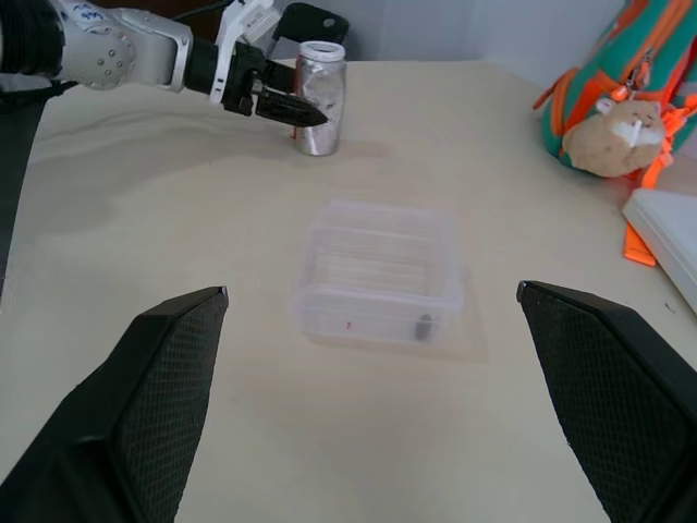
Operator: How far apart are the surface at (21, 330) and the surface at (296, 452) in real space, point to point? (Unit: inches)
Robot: Approximately 7.3 inches.
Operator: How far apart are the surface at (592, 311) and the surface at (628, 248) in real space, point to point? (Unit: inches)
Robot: Approximately 15.2 inches.
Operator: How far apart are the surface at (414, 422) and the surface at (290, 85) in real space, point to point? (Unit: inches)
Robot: Approximately 13.5 inches.
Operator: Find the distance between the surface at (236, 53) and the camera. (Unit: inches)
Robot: Roughly 15.4 inches.
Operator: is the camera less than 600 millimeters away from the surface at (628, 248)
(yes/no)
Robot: yes
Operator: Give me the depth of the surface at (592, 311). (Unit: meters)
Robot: Around 0.076 meters.
